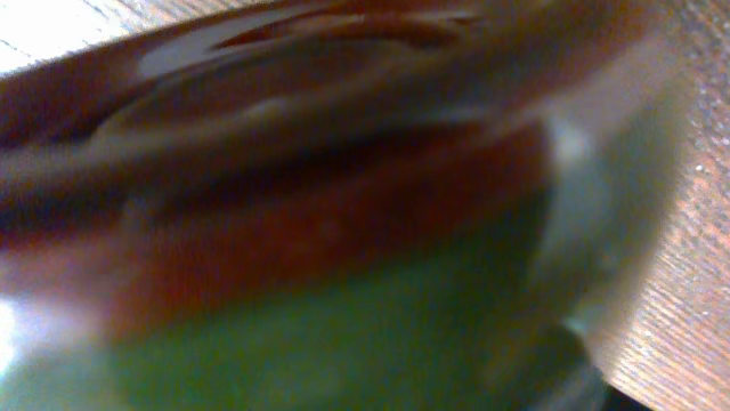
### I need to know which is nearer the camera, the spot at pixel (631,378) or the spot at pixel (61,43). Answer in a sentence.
Depth-wise, of the spot at pixel (631,378) and the spot at pixel (61,43), the nearer is the spot at pixel (61,43).

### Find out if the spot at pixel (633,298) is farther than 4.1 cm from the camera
yes

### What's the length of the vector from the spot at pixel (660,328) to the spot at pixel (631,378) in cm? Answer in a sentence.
The real-world distance between the spot at pixel (660,328) and the spot at pixel (631,378) is approximately 2.0 cm.

